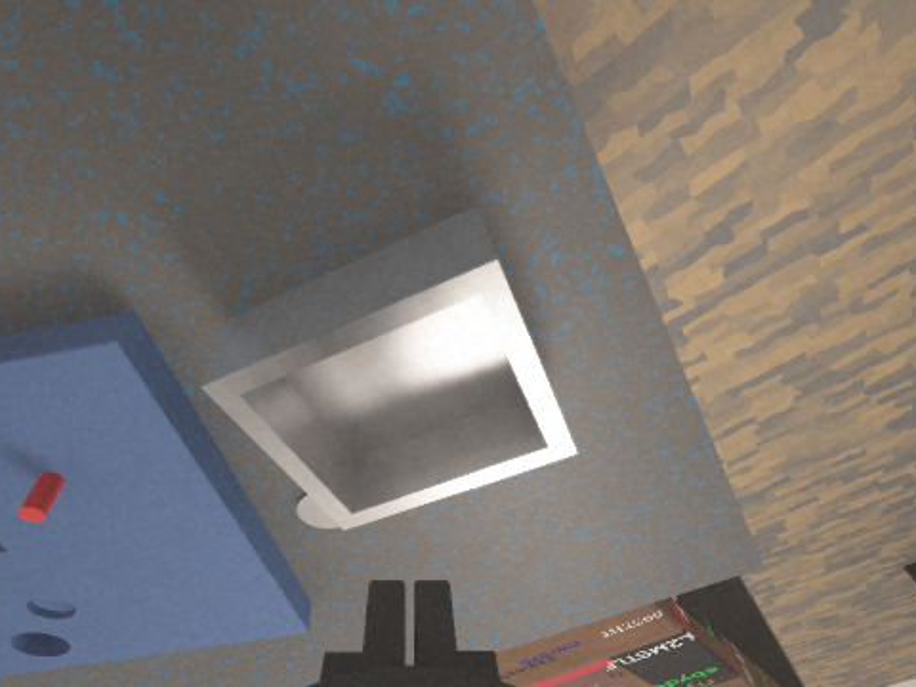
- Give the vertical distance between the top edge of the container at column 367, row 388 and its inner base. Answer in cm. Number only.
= 2.2
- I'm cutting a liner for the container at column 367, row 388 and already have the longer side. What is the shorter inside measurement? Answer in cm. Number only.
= 5.7
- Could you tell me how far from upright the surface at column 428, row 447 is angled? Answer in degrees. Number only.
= 0
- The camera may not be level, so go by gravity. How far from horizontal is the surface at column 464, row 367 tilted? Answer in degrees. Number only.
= 0
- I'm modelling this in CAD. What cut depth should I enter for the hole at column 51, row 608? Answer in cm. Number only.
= 0.3
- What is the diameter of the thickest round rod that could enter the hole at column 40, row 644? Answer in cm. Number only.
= 2.4
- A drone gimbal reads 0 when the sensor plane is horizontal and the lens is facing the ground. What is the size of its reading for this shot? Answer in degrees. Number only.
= 39
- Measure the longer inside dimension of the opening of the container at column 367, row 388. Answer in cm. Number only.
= 6.3
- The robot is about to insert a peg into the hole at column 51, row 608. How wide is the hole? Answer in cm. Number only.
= 1.8
